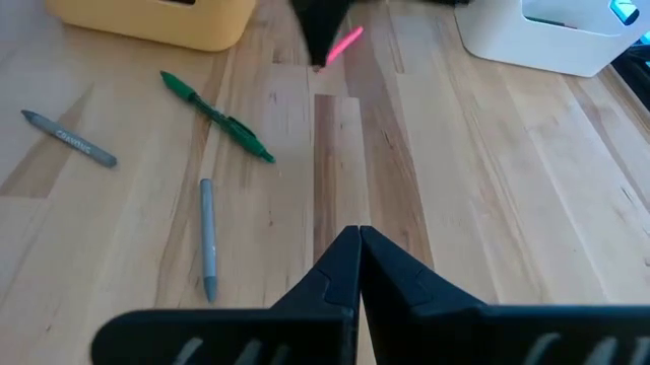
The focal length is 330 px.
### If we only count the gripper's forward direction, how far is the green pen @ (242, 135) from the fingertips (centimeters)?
16.6 cm

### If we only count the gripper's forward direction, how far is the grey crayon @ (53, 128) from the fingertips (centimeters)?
14.7 cm

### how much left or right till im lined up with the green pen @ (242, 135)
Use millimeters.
Left 83 mm

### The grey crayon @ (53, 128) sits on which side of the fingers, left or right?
Left

